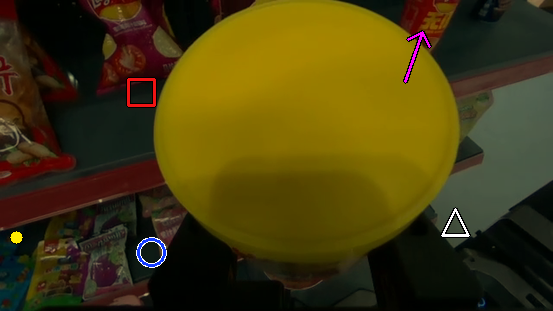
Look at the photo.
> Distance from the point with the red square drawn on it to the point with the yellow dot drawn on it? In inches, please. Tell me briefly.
Approximately 23.0 inches.
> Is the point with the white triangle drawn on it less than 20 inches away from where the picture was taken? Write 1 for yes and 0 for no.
0
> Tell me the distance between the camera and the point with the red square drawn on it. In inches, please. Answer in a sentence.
That's 17.7 inches.
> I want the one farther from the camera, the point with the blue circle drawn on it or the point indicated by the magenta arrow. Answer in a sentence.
Probably the point with the blue circle drawn on it.
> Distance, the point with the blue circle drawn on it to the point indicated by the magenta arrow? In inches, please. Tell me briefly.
Roughly 29.0 inches in a straight line.
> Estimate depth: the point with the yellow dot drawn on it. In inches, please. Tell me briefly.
Estimated at 27.4 inches.
